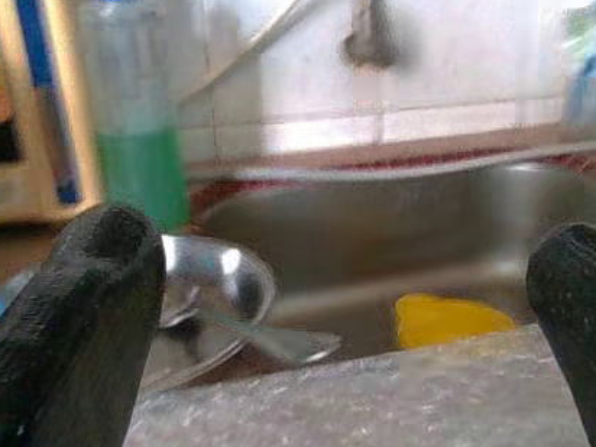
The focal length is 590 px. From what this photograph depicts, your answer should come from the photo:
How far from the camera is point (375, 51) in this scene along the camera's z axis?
0.57 metres

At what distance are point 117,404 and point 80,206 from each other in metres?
0.39

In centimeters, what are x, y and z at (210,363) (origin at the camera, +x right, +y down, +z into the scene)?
(-4.1, 6.6, 27.6)

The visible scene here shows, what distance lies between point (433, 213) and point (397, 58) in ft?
0.59

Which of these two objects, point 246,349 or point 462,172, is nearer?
point 246,349

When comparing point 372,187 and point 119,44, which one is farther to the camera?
point 372,187

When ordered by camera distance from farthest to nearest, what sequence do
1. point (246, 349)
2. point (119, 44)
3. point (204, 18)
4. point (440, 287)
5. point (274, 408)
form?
1. point (440, 287)
2. point (204, 18)
3. point (119, 44)
4. point (246, 349)
5. point (274, 408)

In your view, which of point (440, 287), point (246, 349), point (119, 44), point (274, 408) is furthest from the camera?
point (440, 287)

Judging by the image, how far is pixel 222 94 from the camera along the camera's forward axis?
61.1cm

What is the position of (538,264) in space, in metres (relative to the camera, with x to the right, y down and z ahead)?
(0.042, 0.007, 0.101)

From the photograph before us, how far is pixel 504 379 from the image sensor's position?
253mm

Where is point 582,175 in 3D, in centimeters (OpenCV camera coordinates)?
(29.0, -4.9, 58.2)

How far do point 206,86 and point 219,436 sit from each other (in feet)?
1.42

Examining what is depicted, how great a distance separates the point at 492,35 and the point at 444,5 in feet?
0.24

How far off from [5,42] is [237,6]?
0.853 feet

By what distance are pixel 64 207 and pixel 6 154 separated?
0.178ft

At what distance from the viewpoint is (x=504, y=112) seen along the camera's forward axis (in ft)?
2.33

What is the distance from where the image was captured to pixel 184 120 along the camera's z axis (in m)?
0.61

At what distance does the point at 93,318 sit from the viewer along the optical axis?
0.07 m

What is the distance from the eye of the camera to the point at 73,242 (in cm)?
8.3

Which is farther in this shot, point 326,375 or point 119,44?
point 119,44

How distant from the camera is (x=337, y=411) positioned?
24.3 centimetres

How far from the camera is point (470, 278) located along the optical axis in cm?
65.0
